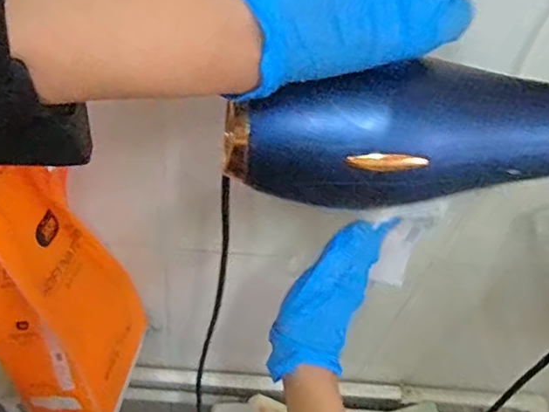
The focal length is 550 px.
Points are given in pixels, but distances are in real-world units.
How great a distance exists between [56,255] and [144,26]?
1.150 feet

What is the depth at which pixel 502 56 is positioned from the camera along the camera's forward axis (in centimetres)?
43.4

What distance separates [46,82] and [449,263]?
52.2 centimetres

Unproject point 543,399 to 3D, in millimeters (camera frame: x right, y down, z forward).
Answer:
(411, 301, 895)

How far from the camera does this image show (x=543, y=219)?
22.21 inches

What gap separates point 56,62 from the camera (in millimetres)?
221

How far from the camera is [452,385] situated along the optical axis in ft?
2.85

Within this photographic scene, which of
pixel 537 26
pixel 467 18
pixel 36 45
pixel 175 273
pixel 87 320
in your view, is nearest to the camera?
pixel 36 45

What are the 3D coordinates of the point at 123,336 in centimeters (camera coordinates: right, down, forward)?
(-18.1, 15.6, 63.1)

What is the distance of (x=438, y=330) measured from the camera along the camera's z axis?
2.517 ft

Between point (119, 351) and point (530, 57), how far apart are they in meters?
0.49

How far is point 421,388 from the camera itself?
875 millimetres

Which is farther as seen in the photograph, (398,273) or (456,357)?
(456,357)

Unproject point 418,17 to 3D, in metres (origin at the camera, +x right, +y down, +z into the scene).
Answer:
(0.065, -0.087, 0.275)

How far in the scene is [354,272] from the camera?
1.464ft

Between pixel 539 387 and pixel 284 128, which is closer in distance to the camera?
pixel 284 128

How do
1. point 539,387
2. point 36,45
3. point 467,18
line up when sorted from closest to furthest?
point 36,45
point 467,18
point 539,387

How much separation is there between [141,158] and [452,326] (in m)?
0.47

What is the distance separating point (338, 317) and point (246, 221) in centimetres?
18.4

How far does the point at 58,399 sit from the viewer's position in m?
0.54

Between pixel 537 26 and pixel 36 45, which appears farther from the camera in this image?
pixel 537 26

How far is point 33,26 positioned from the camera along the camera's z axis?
0.695ft

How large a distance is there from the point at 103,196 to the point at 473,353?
0.56m
